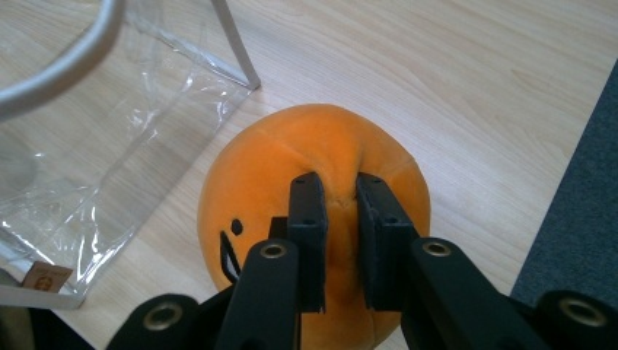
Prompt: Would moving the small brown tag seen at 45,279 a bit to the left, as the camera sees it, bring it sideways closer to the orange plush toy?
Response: no

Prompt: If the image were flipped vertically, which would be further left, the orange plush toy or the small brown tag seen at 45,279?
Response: the small brown tag

